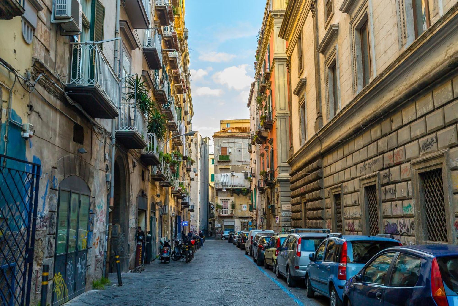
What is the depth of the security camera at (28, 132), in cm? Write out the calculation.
Endpoints: (27, 123), (27, 139)
True span: about 29.4 cm
Apparent span = 139 - 123 = 16 px
Focal length: about 440 px
Distance from the camera = focal length * true span / apparent span = 440 * 29.4 / 16 = 808.5 cm
